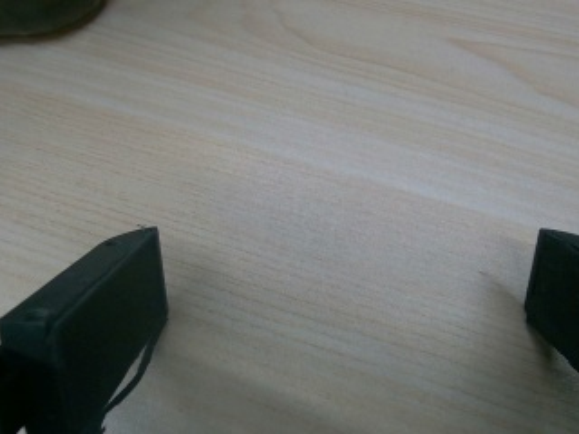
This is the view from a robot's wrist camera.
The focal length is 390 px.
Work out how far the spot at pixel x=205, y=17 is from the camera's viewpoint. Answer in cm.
15.5 cm

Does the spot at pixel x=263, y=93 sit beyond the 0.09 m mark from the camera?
yes

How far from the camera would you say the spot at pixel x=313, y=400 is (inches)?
3.5 in

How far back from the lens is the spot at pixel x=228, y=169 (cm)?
12.0 cm

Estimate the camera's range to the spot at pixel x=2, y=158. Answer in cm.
12.5 cm

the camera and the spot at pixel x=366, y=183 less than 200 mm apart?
yes

